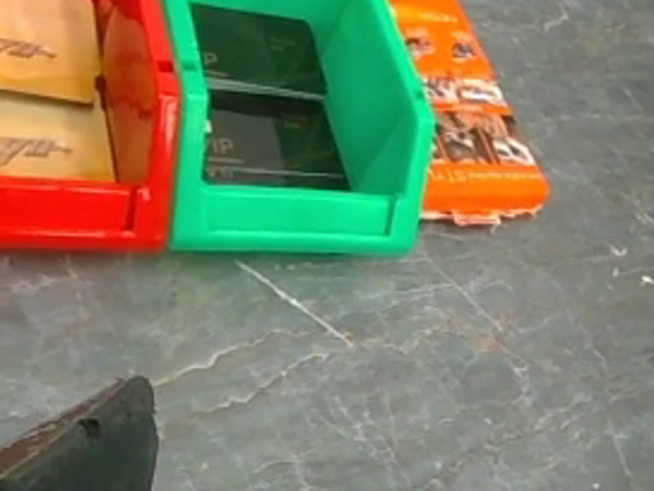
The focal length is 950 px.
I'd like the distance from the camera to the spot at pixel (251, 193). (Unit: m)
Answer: 0.426m
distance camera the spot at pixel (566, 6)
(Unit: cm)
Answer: 70.9cm
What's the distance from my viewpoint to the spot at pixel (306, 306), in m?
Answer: 0.455m
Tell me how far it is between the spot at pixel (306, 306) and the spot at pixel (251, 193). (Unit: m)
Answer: 0.065m
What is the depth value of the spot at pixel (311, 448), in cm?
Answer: 41.0cm
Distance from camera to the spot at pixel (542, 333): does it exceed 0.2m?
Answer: yes
